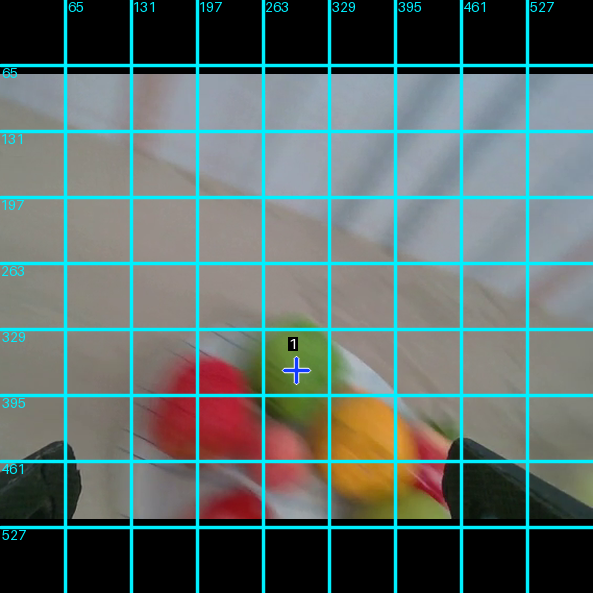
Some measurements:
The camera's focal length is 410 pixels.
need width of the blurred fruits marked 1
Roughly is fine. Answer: 6 cm
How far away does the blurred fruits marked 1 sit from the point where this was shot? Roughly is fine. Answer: 26 cm
